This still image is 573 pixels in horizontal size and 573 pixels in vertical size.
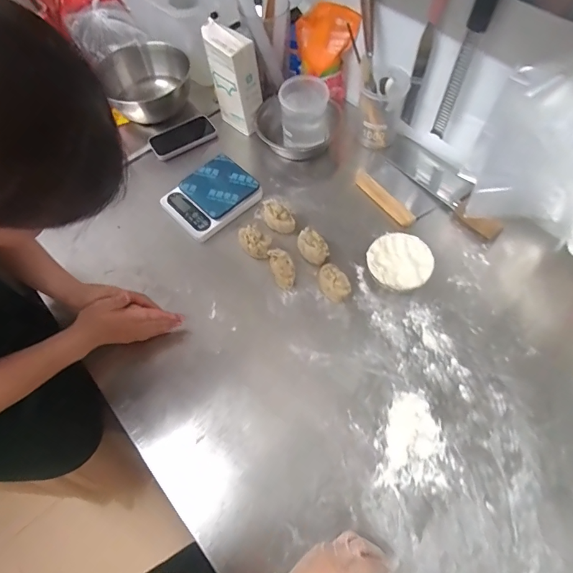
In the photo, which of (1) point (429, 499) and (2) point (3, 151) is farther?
(1) point (429, 499)

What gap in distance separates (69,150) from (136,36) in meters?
0.861

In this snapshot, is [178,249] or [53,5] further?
[53,5]

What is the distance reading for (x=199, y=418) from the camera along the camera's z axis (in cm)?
62.6

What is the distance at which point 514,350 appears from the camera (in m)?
0.652

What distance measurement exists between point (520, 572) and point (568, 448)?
18.2 cm

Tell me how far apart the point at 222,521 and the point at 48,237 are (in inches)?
23.00

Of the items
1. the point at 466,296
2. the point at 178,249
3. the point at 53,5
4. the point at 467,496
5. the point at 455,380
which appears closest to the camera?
the point at 467,496

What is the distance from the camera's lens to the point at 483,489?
0.561 metres

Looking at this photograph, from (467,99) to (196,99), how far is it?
600mm

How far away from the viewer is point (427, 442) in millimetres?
593

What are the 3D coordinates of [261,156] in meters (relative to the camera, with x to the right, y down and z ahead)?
(-0.057, -0.303, 0.926)

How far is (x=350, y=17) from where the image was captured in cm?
79.6

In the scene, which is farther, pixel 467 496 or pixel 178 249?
pixel 178 249

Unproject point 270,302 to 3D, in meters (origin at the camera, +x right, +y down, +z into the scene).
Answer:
(-0.029, 0.030, 0.718)

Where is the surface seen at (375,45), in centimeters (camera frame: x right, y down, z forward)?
(17.3, -47.0, 77.7)

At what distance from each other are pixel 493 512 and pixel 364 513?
17.7 centimetres

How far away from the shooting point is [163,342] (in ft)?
2.258

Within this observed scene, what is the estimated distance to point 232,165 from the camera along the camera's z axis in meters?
0.824

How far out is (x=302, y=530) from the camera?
549 millimetres

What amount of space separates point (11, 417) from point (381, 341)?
660 millimetres

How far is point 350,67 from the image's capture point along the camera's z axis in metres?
0.898

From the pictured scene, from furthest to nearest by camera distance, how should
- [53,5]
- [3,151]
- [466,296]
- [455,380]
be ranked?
[53,5]
[466,296]
[455,380]
[3,151]
